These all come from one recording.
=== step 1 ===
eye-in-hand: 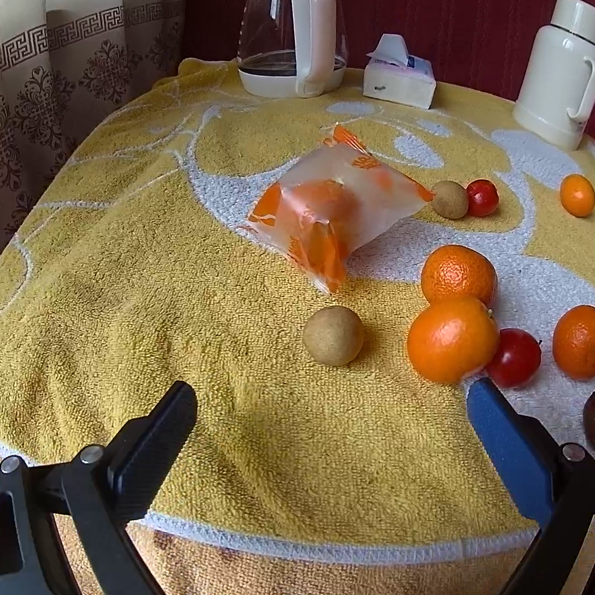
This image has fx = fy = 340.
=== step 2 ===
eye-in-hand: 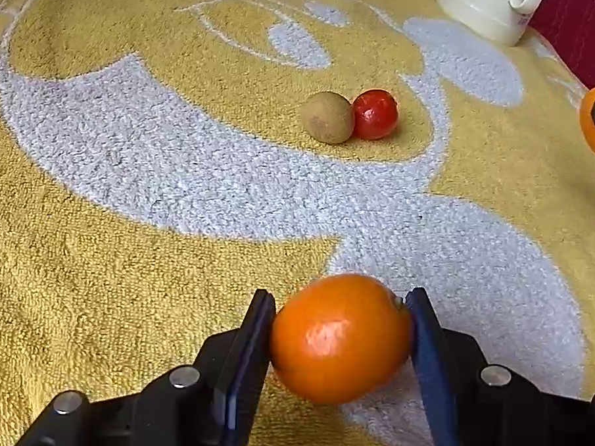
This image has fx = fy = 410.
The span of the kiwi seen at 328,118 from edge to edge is 28 mm.
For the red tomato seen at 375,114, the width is 25 mm.
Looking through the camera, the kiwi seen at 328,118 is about 205 mm away.
